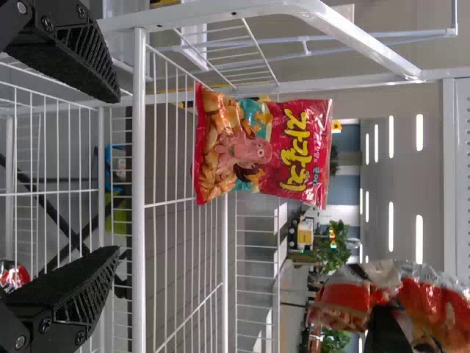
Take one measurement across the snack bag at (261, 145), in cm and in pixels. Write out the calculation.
Actual span ≈ 21.3 cm
Edges: (196, 144), (330, 148)
Apparent span = √((330 - 196)² + (148 - 144)²) = 134 px
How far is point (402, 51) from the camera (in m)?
1.319
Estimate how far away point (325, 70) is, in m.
1.431
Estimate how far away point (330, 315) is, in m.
0.285
